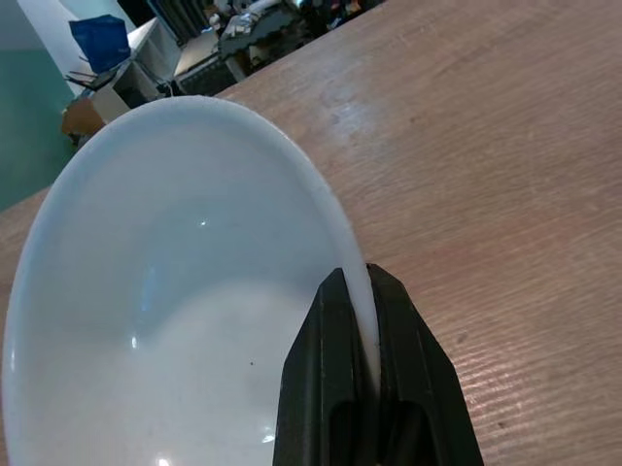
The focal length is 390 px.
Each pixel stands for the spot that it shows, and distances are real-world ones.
| Euclidean pixel (262, 332)–pixel (172, 269) | 4.4 cm. |
| pixel (429, 204) depth (from camera) | 22.5 cm. |
| pixel (568, 384) to pixel (427, 333) depth separation | 7.2 cm. |
| direct distance pixel (239, 436)–pixel (485, 293) | 12.3 cm. |
| pixel (262, 332) distance from lens | 12.4 cm. |
| pixel (239, 436) distance from lens | 12.0 cm. |
| which nearer pixel (485, 293) or pixel (172, 269) | Pixel (172, 269). |
